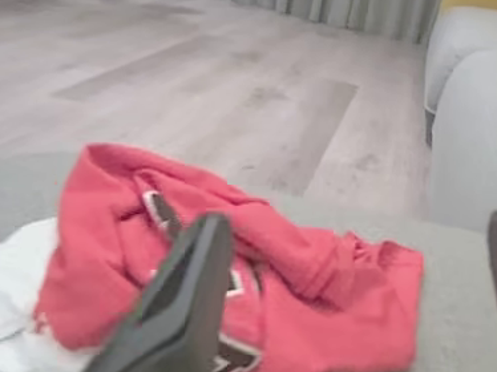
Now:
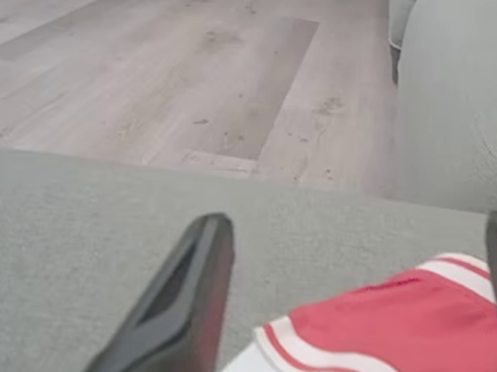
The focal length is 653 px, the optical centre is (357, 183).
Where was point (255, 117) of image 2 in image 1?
[297, 167]
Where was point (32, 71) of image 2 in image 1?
[96, 111]
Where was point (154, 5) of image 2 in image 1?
[207, 61]
